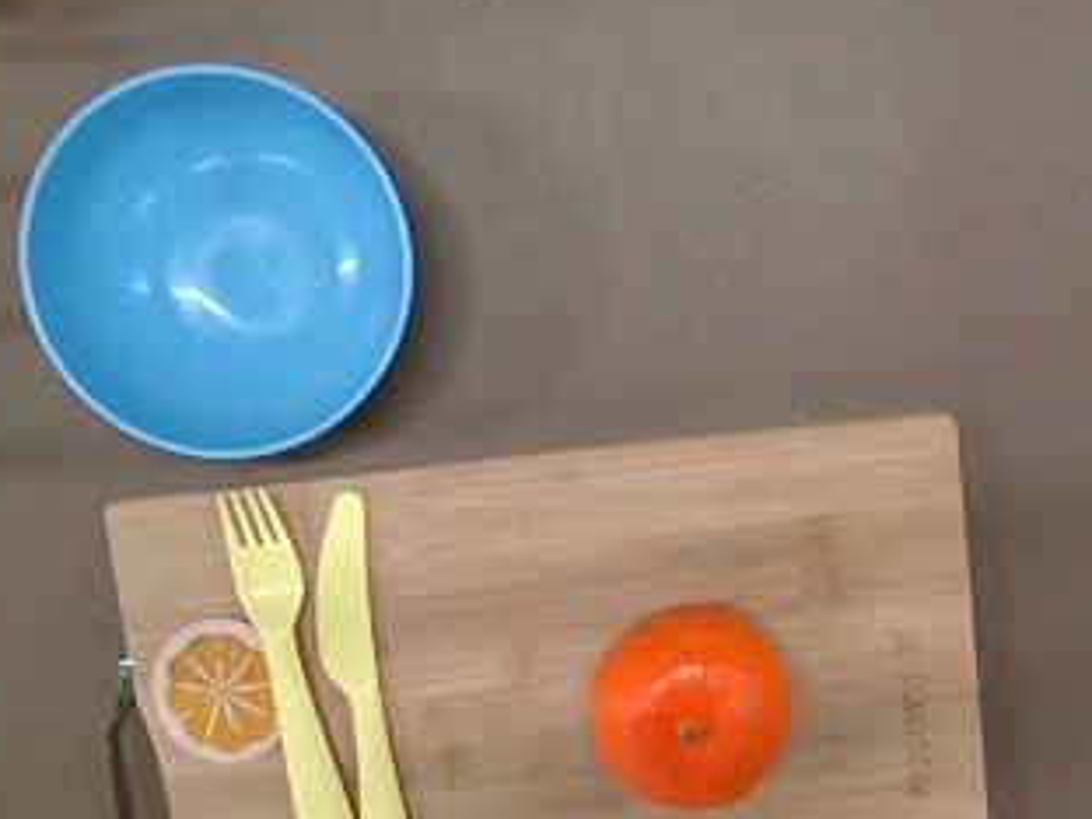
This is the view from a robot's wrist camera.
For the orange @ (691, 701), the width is 7.2 cm.
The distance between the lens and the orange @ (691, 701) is 47.6 cm.
